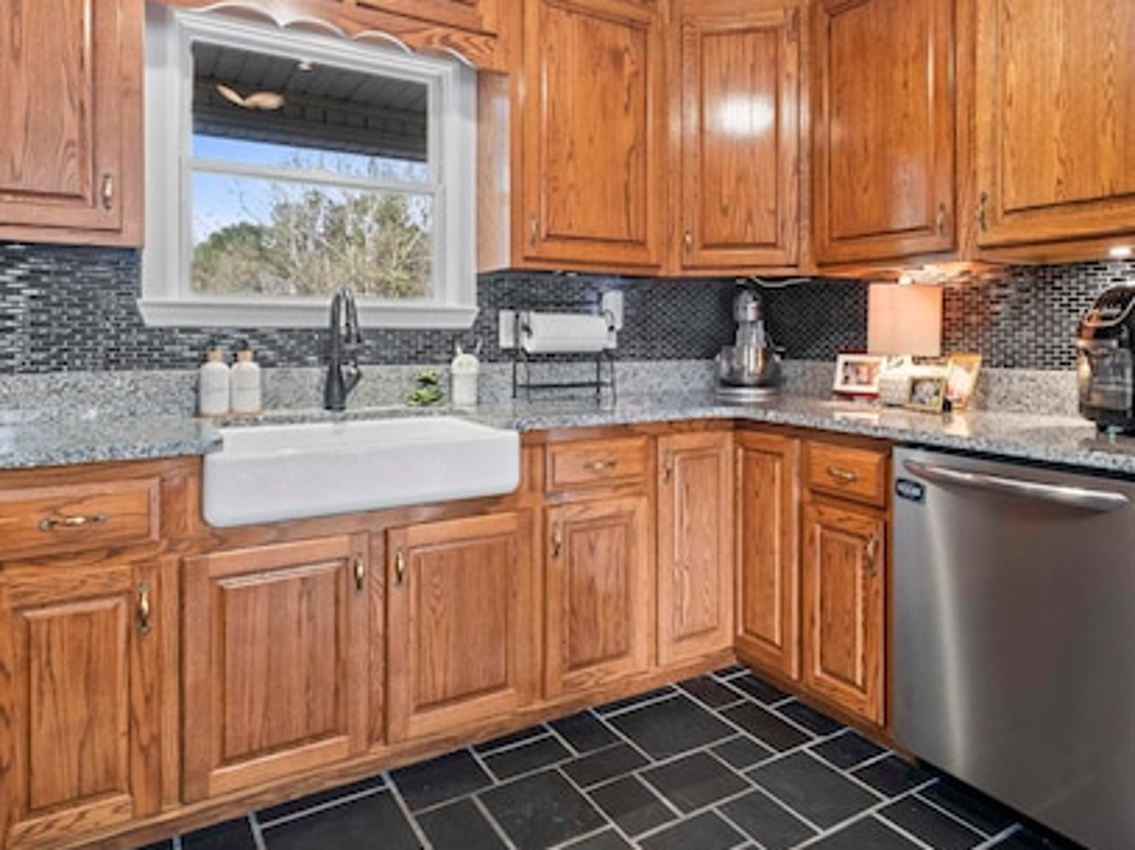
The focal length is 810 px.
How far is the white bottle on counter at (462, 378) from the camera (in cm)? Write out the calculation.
Opposite edges: (463, 346), (460, 410)
Physical span ≈ 20.6 cm
Span in pixels = √((463 − 460)² + (410 − 346)²) = 64 px
Distance = focal length × physical span / span in pixels = 810 × 20.6 / 64 = 260.7 cm
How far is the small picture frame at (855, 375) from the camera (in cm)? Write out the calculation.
Opposite edges: (832, 375), (882, 375)
Physical span ≈ 17.5 cm
Span in pixels = 882 − 832 = 50 px
Distance = focal length × physical span / span in pixels = 810 × 17.5 / 50 = 283.5 cm
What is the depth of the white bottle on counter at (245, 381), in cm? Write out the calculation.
Opposite edges: (246, 348), (245, 415)
Physical span ≈ 18.7 cm
Span in pixels = √((246 − 245)² + (415 − 348)²) = 67 px
Distance = focal length × physical span / span in pixels = 810 × 18.7 / 67 = 226.1 cm
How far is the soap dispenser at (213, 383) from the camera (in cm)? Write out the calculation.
Opposite edges: (213, 348), (213, 418)
Physical span ≈ 19.2 cm
Span in pixels = 418 − 348 = 70 px
Distance = focal length × physical span / span in pixels = 810 × 19.2 / 70 = 222.2 cm
